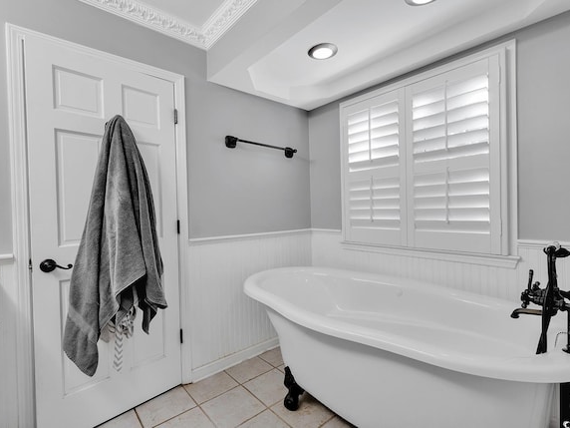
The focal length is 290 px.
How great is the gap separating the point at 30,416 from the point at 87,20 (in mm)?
2108

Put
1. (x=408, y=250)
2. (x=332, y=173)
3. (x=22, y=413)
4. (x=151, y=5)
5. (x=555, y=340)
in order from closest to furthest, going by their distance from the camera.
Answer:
(x=555, y=340), (x=22, y=413), (x=151, y=5), (x=408, y=250), (x=332, y=173)

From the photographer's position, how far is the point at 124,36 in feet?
5.54

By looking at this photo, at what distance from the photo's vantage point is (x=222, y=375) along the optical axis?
2.05 meters

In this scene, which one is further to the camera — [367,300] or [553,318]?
[367,300]

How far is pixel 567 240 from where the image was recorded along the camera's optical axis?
1.54 m

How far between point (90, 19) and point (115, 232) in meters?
1.25

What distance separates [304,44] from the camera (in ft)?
6.40

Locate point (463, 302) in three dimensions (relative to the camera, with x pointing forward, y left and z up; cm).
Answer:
(167, -101, -50)

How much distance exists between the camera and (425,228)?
203 centimetres

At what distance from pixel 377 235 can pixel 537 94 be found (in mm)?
1248

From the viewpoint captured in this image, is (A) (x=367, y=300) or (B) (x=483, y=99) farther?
(A) (x=367, y=300)

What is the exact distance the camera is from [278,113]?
8.44ft

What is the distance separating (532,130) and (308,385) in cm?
187

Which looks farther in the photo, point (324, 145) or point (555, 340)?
point (324, 145)

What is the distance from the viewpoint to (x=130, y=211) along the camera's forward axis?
136cm

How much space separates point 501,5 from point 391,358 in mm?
1914

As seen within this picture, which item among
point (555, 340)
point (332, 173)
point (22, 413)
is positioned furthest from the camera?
point (332, 173)

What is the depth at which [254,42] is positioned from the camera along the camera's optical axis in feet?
5.39

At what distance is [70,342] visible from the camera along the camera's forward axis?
1323 mm

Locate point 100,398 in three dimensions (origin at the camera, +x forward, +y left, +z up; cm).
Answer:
(156, 104, -103)

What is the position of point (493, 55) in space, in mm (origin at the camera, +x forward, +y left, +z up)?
(1705, -1206, 919)

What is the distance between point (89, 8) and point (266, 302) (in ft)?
6.39
